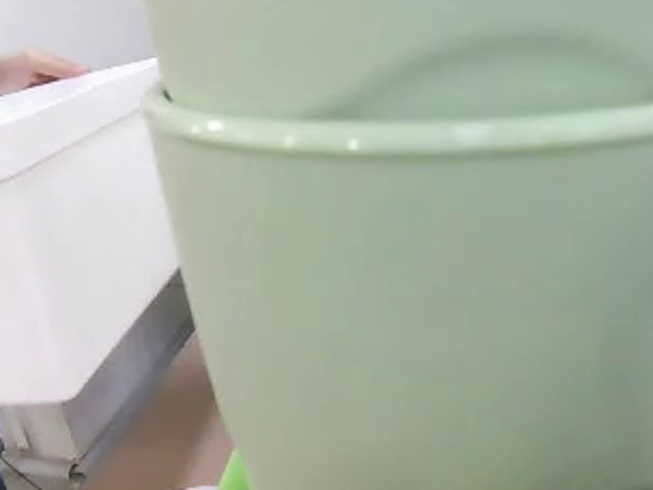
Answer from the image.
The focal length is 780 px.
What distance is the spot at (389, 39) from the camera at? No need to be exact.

The range from the camera to the spot at (389, 39) is 6 centimetres.

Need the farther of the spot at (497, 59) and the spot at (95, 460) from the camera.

Of the spot at (497, 59) and the spot at (95, 460), the one sitting further away is the spot at (95, 460).

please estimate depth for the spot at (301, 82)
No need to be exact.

The spot at (301, 82) appears at a camera distance of 7 centimetres.

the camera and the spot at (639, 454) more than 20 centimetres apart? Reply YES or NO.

NO

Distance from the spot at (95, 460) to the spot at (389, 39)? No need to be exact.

The distance from the spot at (389, 39) to the spot at (95, 460) is 235 centimetres.

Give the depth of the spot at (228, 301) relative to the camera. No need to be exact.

The spot at (228, 301) is at a depth of 8 centimetres.

